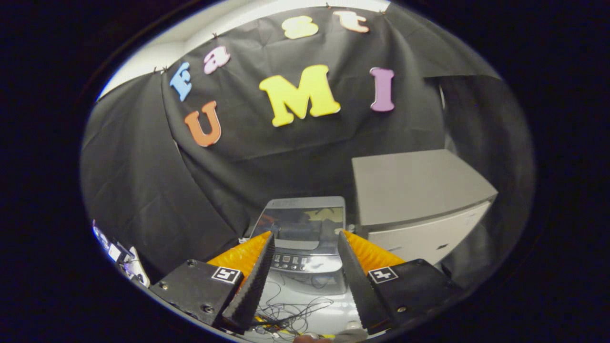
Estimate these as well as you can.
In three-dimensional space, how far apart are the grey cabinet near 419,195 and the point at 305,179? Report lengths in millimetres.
approx. 722 millimetres
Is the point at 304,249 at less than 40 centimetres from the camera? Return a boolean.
false
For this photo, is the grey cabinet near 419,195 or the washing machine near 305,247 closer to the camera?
the grey cabinet
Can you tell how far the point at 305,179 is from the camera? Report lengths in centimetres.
approx. 94.4 centimetres
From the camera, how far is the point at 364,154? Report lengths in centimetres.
approx. 82.8 centimetres
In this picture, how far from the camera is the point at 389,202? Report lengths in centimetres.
approx. 29.2 centimetres
